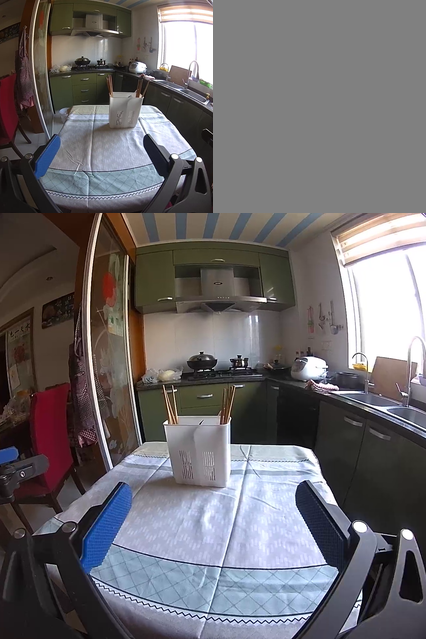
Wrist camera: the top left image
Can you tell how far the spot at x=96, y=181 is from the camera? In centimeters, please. 23.4 centimeters, roughly.
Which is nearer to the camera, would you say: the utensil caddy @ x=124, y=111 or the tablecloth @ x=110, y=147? The tablecloth, by the look of it.
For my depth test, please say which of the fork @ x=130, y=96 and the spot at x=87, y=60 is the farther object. The spot at x=87, y=60, it's more distant.
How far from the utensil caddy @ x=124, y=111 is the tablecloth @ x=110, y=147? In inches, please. They're about 6.4 inches apart.
